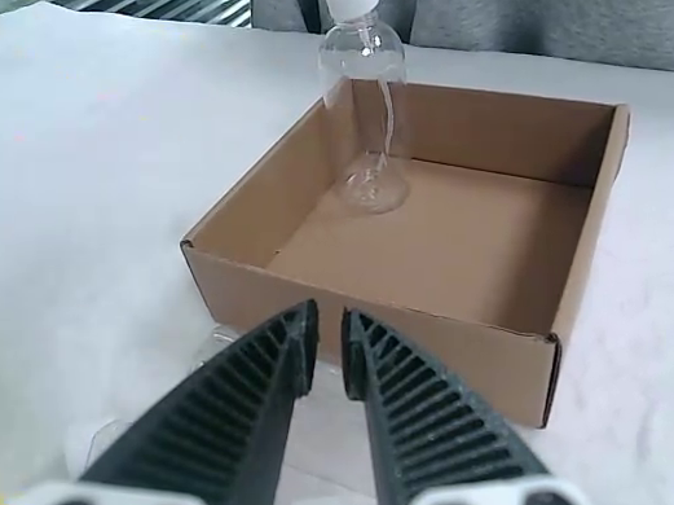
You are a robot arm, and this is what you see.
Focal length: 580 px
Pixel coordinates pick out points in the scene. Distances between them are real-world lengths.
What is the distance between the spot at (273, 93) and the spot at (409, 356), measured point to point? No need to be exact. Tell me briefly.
I'd say 0.40 m.

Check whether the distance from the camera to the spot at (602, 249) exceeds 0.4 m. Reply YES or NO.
NO

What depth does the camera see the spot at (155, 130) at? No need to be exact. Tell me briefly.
The depth is 0.45 m.

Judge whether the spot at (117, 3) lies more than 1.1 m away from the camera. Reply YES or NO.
NO

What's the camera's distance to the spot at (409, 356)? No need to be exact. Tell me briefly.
It's roughly 0.12 m from the lens.

